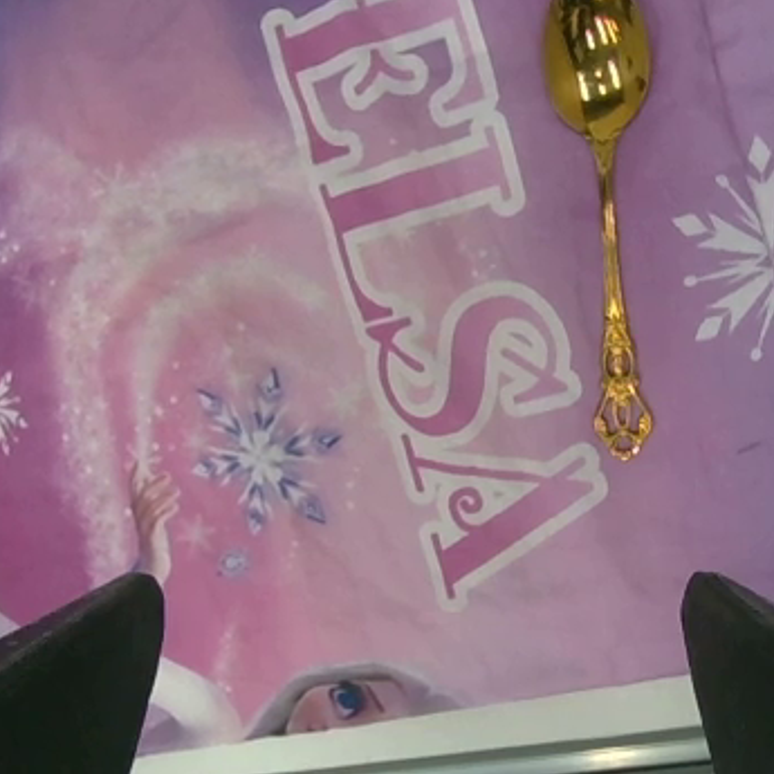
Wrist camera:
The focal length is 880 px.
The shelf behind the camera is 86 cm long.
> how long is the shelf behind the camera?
86 cm
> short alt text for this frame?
Ornate metal utensil on a snowflake-print surface
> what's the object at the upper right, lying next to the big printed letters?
a gold spoon
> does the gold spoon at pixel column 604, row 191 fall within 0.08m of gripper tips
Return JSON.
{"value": false}
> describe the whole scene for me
A wrist or gripper camera looks down at a pink and purple Elsa-themed surface printed with snowflakes and part of a character's face. A shiny gold spoon with an ornate handle lies on it. Dark gripper fingers show at the lower left and right, with a white edge along the bottom.
